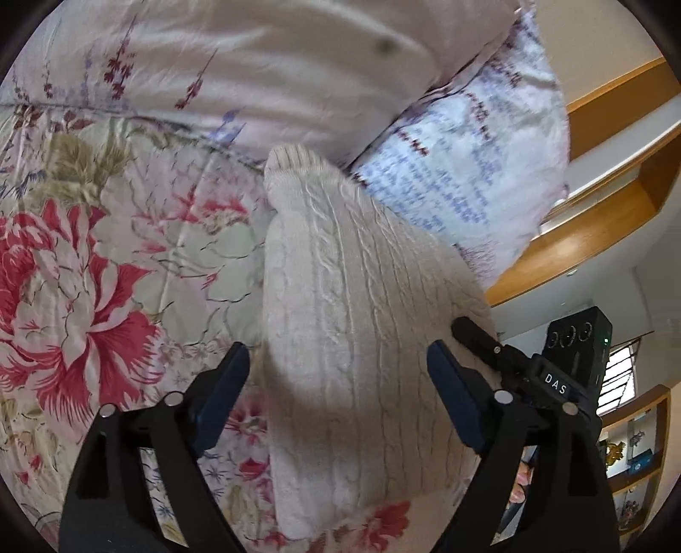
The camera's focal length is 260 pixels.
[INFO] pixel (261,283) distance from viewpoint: 16 cm
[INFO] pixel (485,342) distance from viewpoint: 17 cm
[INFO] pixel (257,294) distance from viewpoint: 16 cm
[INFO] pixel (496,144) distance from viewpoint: 24 cm
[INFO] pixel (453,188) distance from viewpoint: 26 cm
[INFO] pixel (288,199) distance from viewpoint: 16 cm
